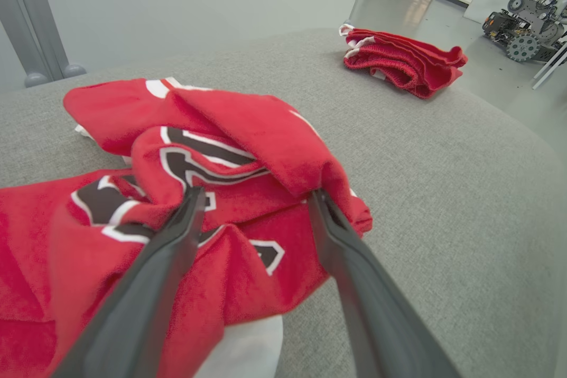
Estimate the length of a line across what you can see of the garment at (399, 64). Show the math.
True size: about 14.0 cm
Endpoints: (345, 53), (459, 76)
Apparent size = sqrt((459 - 345)^2 + (76 - 53)^2) = 116 px
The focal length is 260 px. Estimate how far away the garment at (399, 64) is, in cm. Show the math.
Distance from the camera = focal length * true size / apparent size = 260 * 14.0 / 116 = 31.4 cm
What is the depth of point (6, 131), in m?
0.189
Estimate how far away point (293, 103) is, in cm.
27.2
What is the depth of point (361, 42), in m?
0.342
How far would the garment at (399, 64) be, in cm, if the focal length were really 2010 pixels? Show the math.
Distance from the camera = focal length * true size / apparent size = 2010 * 14.0 / 116 = 242.6 cm
